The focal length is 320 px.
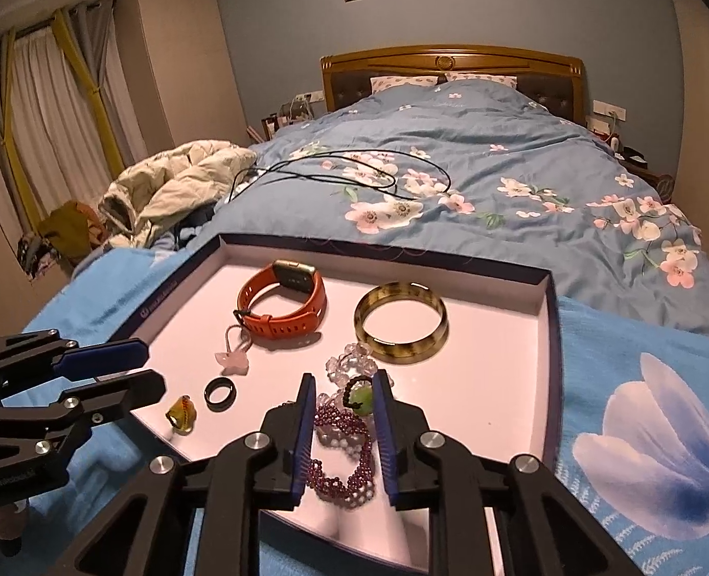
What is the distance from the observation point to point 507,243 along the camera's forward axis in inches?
18.65

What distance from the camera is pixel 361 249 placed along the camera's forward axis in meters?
0.238

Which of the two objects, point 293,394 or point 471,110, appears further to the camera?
point 471,110

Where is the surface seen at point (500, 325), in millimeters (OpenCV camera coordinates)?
(98, 24, 193)

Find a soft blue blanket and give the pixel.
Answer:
(647, 412)

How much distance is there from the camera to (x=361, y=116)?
1.470 metres

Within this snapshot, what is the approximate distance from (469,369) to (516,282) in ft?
0.235

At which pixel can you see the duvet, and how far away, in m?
(520, 156), 0.803 m

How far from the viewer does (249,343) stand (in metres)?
0.210

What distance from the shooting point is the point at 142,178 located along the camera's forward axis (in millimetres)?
691

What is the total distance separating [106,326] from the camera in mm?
258

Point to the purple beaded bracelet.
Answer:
(343,458)

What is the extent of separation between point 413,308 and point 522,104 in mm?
1735

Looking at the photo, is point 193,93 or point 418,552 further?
point 193,93

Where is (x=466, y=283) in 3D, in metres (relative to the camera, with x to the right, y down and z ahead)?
(0.079, -0.004, 0.211)

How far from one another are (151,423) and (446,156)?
891 millimetres

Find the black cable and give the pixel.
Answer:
(366,177)

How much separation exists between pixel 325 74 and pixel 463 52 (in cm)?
101.7

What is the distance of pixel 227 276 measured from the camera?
0.931ft

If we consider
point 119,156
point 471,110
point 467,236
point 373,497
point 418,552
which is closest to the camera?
point 418,552

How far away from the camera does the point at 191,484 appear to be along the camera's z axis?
0.060m

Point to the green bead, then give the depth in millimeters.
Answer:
(362,397), 146 millimeters
